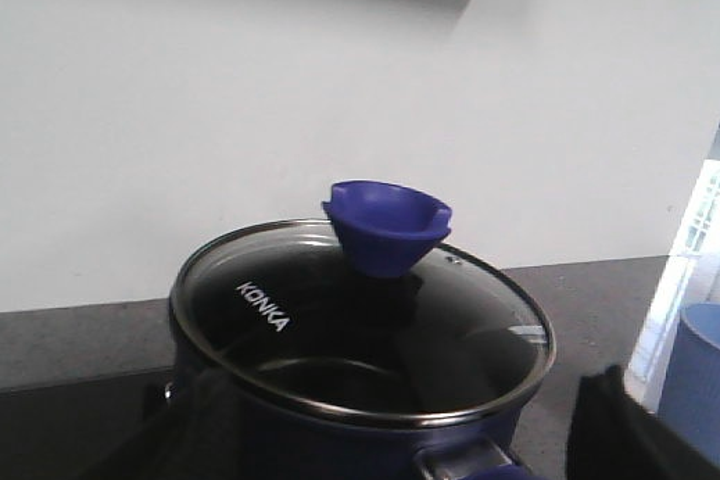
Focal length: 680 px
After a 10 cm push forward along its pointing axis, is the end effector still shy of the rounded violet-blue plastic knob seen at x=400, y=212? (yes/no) yes
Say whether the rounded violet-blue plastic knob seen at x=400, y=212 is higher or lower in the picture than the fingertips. higher
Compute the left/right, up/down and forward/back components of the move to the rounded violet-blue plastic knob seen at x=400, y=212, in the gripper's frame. left: 0.2 cm, down: 3.1 cm and forward: 19.4 cm
